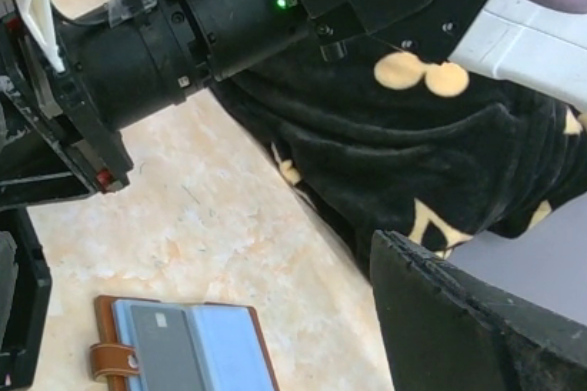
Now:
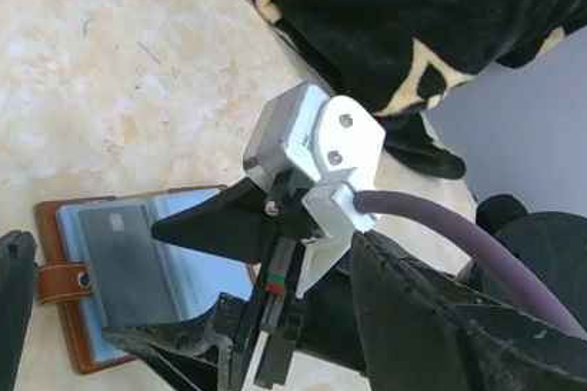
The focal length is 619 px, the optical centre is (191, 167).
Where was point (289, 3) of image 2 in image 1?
[307, 167]
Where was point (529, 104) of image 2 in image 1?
[528, 273]
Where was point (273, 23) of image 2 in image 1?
[294, 184]
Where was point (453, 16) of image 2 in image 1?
[447, 181]
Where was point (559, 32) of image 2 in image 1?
[545, 206]
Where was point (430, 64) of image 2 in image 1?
[431, 222]
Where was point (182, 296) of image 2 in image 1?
out of view
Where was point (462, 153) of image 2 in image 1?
hidden
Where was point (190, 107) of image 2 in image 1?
[223, 241]
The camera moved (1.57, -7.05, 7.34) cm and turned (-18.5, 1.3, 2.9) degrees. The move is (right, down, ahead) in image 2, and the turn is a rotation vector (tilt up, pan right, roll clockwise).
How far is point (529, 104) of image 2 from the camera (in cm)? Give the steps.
Match in image 1: (528, 273)
Lens distortion: small
Corrected for the turn = (528, 273) rotated by (18.5, -1.3, -2.9) degrees = (510, 55)
Disparity in y = 55 − 104 = -49 px
Pixels from centre = 55 − 167 = -112 px
Depth = (focal length × move down − pixels from centre × move ahead) ÷ disparity = (619 × (-7.05) − (-112) × 7.34) ÷ (-49) = (-4363.95 − (-822.08)) ÷ (-49) = -3541.87 ÷ (-49) = 72.3 cm
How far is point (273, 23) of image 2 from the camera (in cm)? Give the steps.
Match in image 1: (294, 184)
Lens distortion: small
Corrected for the turn = (294, 184) rotated by (18.5, -1.3, -2.9) degrees = (279, -26)
Disparity in y = -26 − 23 = -49 px
Pixels from centre = -26 − 167 = -193 px
Depth = (focal length × move down − pixels from centre × move ahead) ÷ disparity = (619 × (-7.05) − (-193) × 7.34) ÷ (-49) = (-4363.95 − (-1416.62)) ÷ (-49) = -2947.33 ÷ (-49) = 60.1 cm
